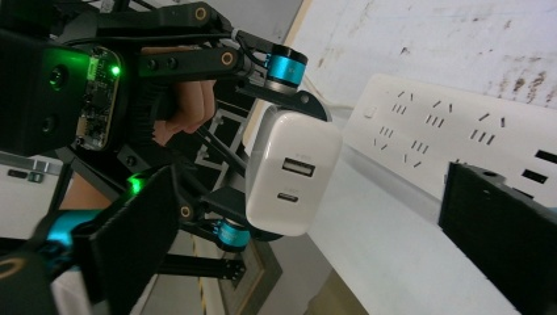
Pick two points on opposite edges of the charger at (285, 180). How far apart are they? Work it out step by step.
True size ~ 4.8 cm
Edge pixels: (270, 231), (306, 116)
Size in pixels = sqrt((306 - 270)**2 + (231 - 116)**2) = 121 px
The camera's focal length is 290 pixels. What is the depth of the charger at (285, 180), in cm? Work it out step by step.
Distance from the camera = focal length * true size / size in pixels = 290 * 4.8 / 121 = 11.5 cm
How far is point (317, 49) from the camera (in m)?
0.498
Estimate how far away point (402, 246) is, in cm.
26.7
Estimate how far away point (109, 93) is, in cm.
13.0
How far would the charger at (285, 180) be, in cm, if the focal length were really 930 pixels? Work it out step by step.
Distance from the camera = focal length * true size / size in pixels = 930 * 4.8 / 121 = 36.9 cm
